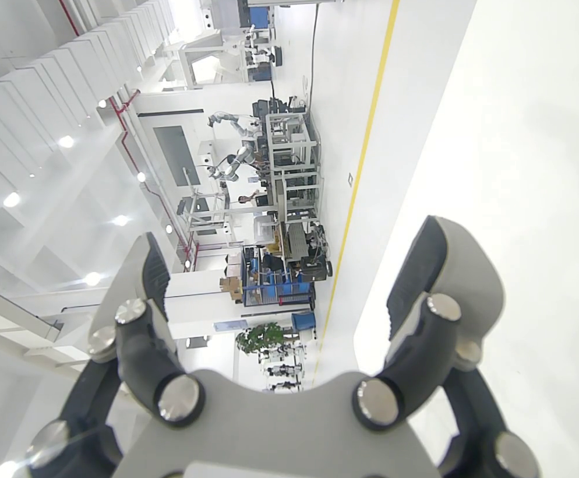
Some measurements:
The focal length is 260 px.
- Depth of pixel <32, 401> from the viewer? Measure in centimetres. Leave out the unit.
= 435.3
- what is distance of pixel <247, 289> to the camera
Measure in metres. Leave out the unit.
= 5.462
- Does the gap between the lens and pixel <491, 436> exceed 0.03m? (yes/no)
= Yes
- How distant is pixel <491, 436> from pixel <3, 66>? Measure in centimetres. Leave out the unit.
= 620.5
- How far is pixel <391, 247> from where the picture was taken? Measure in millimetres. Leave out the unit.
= 518
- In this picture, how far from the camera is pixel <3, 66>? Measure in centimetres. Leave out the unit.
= 354.2
